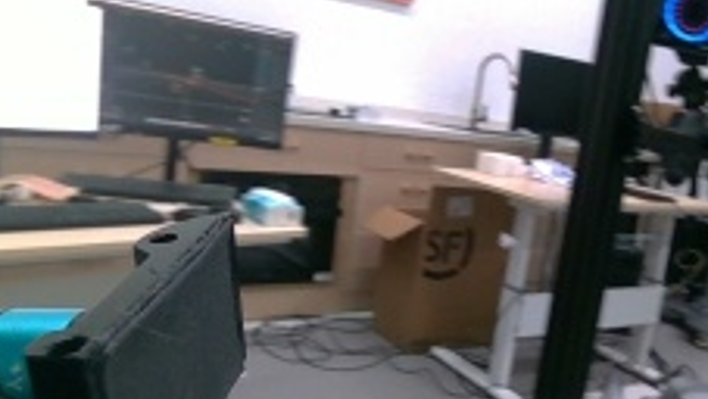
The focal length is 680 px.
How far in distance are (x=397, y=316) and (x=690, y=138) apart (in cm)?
171.4

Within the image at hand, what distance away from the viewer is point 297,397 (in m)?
2.15

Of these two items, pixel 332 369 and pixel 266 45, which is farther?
pixel 332 369

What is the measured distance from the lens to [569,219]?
1297 millimetres

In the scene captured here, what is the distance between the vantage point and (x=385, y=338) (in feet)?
8.94

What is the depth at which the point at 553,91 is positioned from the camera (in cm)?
295.8

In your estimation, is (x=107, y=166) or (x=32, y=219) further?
(x=107, y=166)

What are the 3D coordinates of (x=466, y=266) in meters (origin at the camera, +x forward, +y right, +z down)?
(2.616, 0.444, 0.263)

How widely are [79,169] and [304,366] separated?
998 millimetres

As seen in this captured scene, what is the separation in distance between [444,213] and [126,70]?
49.03 inches

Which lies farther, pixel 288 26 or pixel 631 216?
pixel 288 26

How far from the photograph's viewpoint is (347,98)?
341.0 cm

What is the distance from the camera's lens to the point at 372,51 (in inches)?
135.48

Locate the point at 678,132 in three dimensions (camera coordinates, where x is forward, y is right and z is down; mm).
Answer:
(1120, 563, -117)

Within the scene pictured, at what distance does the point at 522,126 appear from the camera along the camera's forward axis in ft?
9.65

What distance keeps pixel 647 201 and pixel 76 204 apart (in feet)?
6.24

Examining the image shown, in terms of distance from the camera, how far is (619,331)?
112.14 inches

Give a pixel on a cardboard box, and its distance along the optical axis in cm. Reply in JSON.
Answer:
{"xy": [444, 269], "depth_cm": 257.7}
